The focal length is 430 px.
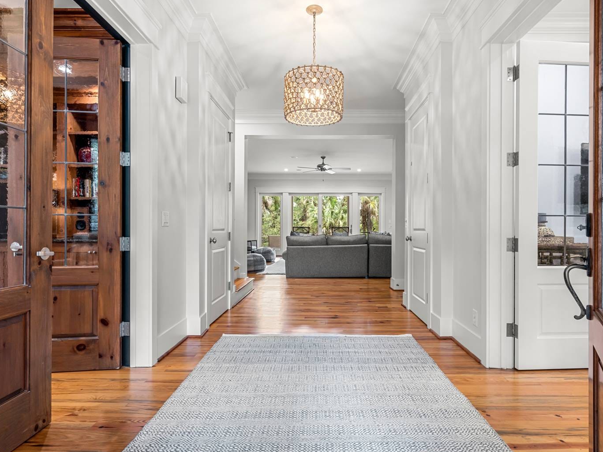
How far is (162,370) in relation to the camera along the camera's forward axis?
279 centimetres

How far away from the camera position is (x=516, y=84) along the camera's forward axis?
268 centimetres

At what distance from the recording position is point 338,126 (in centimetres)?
662

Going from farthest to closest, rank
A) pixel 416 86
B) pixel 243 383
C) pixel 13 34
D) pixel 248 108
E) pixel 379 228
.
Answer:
pixel 379 228 → pixel 248 108 → pixel 416 86 → pixel 243 383 → pixel 13 34

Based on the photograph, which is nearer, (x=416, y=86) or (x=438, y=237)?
(x=438, y=237)

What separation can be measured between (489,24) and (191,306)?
10.1 feet

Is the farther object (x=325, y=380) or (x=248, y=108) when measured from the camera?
(x=248, y=108)

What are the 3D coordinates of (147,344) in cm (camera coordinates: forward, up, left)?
(284, -77, 100)

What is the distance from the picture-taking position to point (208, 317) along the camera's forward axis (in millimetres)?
3928

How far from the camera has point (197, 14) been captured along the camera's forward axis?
3526 millimetres

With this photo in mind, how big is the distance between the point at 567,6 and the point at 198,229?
307cm

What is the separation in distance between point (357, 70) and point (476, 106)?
2.07 meters

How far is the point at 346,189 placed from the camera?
45.0 feet

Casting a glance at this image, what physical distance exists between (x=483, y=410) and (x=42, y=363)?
2096 mm

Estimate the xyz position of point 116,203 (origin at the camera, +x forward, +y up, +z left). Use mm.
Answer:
(2760, 139, 1166)

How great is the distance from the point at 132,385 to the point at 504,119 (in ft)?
9.18

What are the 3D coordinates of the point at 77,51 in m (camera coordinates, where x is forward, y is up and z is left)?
(2.76, 1.10, 1.40)

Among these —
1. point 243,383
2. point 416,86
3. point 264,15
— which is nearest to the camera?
point 243,383

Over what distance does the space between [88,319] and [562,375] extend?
3001mm

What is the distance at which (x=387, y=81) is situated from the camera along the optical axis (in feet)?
16.7

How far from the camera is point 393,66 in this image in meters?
4.58

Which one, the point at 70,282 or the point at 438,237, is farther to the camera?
the point at 438,237

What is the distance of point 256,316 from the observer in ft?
14.6
